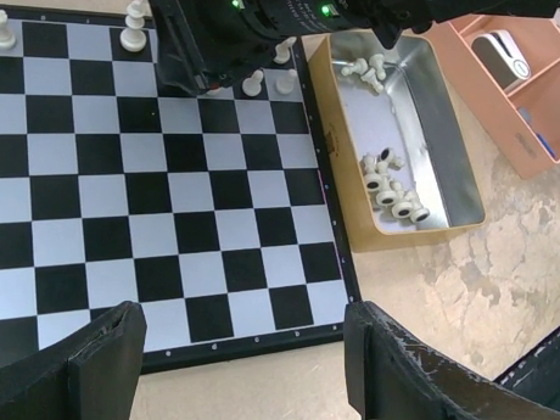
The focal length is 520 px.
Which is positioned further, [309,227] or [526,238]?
[526,238]

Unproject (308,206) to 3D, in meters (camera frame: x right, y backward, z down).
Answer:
(0.023, -0.426, -0.003)

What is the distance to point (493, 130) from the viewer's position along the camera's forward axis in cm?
54.9

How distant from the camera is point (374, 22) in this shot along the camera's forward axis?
0.826ft

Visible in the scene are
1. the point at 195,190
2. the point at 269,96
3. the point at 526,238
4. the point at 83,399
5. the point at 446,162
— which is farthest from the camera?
the point at 526,238

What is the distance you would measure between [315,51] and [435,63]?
117 millimetres

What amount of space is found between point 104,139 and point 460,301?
13.03 inches

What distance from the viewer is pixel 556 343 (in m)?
0.48

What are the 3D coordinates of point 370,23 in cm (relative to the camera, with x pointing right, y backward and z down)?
(4.3, -25.1, -8.8)

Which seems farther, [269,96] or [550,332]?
[550,332]

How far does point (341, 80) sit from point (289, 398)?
294mm

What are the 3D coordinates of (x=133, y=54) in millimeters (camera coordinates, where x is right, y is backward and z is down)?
(-116, -416, -123)

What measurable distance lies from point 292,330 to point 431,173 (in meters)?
0.22

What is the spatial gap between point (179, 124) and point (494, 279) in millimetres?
321

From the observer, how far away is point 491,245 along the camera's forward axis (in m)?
0.50

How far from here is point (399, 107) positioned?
0.52 meters

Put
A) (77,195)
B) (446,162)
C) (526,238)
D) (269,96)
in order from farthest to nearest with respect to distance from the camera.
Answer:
1. (526,238)
2. (446,162)
3. (269,96)
4. (77,195)

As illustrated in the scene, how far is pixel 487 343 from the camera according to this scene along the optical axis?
463mm

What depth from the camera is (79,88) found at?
390mm

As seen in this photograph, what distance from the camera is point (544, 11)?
21.6 centimetres

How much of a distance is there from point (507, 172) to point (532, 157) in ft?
0.09

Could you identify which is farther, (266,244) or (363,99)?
(363,99)

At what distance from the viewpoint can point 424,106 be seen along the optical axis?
1.690 ft
